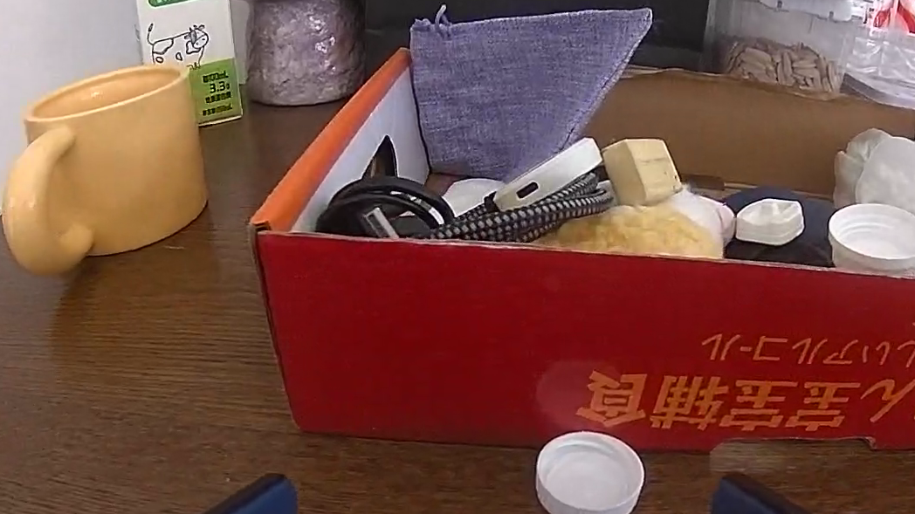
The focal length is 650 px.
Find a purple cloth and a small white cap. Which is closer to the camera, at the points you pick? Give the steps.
Purple cloth: pixel (506, 92), depth ≈ 31.7 cm
Small white cap: pixel (588, 474), depth ≈ 17.6 cm
Depths: 17.6 < 31.7
Answer: small white cap
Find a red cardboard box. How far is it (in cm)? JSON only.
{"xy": [409, 339], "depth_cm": 16.9}
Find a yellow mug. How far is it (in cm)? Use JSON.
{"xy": [108, 174], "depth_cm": 26.4}
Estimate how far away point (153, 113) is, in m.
0.269
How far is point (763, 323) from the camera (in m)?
0.162
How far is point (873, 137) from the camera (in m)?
0.320
